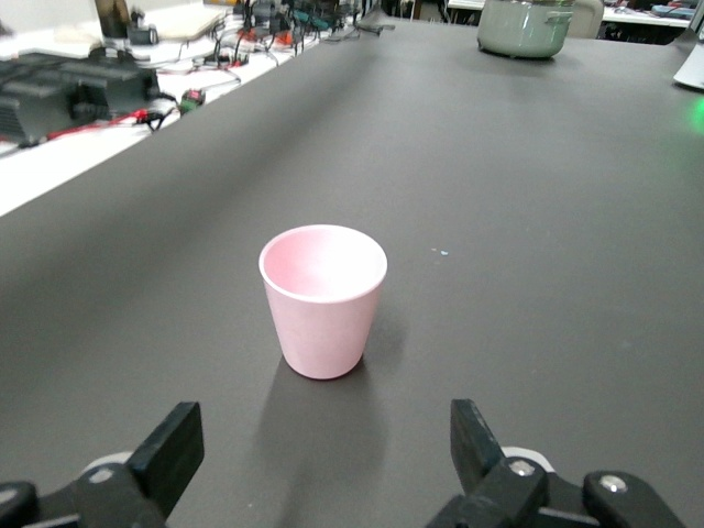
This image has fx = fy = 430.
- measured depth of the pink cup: 23.0 cm
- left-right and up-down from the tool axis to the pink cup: left 0.7 cm, up 3.8 cm
